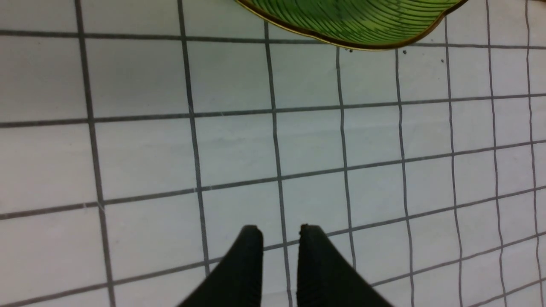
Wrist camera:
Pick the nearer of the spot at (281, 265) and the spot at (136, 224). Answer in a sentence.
That would be the spot at (136, 224).
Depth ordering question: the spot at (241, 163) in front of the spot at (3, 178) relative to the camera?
no
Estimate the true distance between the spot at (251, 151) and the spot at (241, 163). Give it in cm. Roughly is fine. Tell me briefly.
About 1 centimeter apart.
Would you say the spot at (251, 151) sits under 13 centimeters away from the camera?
no
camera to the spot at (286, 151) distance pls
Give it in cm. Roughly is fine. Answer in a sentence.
Its depth is about 23 centimeters.
